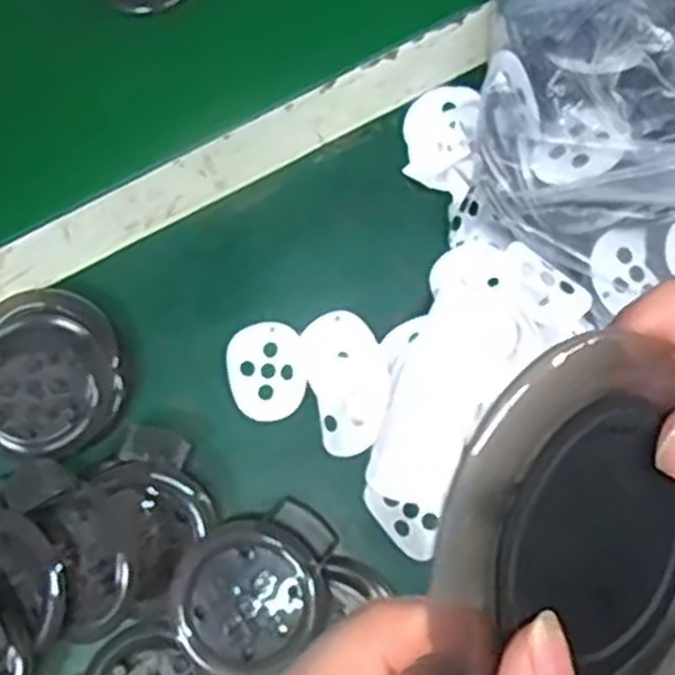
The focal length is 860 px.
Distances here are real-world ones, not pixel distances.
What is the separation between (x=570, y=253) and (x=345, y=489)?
0.659 feet

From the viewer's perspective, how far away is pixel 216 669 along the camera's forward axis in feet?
1.697

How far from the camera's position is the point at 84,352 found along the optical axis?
544 millimetres

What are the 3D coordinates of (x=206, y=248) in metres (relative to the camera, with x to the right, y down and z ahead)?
(-0.088, -0.060, 0.583)

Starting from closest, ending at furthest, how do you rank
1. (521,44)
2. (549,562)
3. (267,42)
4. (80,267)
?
(549,562) → (521,44) → (80,267) → (267,42)

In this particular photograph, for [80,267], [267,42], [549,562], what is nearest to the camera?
[549,562]

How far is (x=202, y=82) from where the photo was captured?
0.897m

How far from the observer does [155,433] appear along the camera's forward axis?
21.45 inches

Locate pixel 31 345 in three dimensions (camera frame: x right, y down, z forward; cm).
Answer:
(-18.8, 0.5, 53.8)

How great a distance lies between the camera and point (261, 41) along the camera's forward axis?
2.921ft

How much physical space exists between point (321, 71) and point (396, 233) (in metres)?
0.402

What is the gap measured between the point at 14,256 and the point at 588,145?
379mm

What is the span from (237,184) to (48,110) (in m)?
0.363

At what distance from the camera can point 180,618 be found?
0.519 metres

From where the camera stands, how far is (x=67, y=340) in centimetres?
53.8

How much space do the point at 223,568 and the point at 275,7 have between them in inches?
23.24

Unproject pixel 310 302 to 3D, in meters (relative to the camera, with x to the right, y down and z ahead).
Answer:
(-0.018, -0.023, 0.579)

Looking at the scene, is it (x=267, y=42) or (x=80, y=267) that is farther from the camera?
(x=267, y=42)

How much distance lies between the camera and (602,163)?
0.509m

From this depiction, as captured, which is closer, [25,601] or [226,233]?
[25,601]

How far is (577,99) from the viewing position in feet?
1.635

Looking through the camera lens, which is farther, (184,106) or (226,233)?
(184,106)
